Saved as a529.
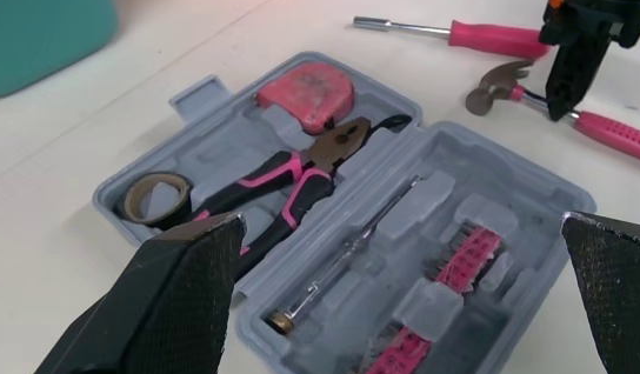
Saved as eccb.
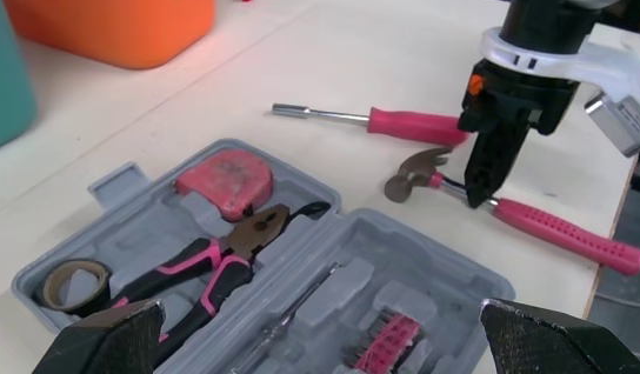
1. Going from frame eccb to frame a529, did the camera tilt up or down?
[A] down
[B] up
[A] down
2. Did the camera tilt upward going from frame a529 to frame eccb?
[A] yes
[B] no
[A] yes
